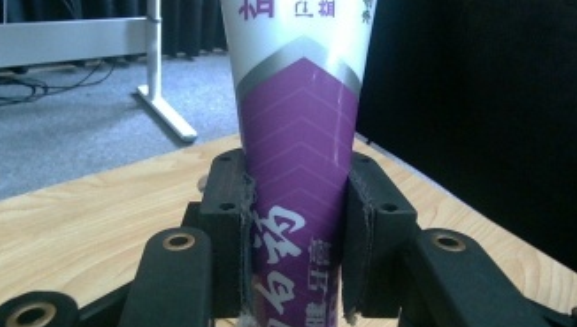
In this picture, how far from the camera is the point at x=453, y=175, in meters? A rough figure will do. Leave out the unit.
1.3

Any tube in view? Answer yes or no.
Yes.

